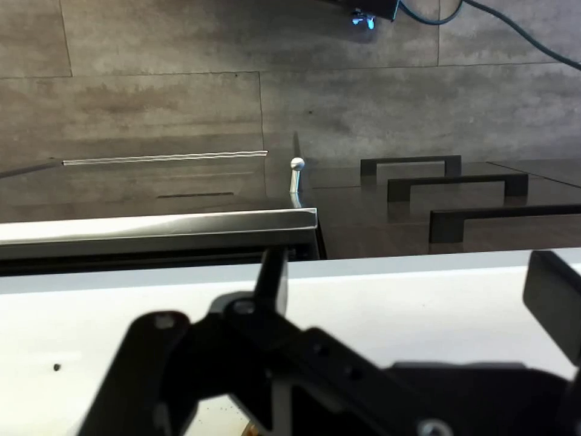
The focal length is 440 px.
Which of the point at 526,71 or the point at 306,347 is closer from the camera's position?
the point at 306,347

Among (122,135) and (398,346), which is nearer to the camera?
(398,346)

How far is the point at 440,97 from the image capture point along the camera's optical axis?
1.123 metres

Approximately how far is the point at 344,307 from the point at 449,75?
0.954m

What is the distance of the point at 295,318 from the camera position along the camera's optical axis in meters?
0.344

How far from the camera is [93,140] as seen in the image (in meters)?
1.159

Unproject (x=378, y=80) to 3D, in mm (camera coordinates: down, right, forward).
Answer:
(-350, 224, 1116)

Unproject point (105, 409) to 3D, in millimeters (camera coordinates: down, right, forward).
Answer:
(35, -34, 84)

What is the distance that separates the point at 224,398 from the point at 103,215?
0.597ft

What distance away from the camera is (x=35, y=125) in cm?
115.5

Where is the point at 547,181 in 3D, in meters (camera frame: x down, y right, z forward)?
(-0.064, 0.448, 0.746)

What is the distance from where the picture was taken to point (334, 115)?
3.738 feet

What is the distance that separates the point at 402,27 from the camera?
1.085 metres

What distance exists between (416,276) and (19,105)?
1.158 m

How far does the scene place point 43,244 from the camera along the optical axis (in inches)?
15.08

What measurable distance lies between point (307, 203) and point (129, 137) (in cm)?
88.6

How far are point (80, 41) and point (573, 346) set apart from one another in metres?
1.237

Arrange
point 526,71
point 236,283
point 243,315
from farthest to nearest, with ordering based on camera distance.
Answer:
1. point 526,71
2. point 236,283
3. point 243,315

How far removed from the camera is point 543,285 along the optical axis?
0.141 meters

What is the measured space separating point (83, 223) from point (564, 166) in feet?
3.167

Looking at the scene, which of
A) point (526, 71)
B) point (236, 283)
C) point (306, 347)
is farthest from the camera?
point (526, 71)

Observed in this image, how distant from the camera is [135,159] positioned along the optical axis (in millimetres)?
1007

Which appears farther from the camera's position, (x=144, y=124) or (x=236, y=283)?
(x=144, y=124)
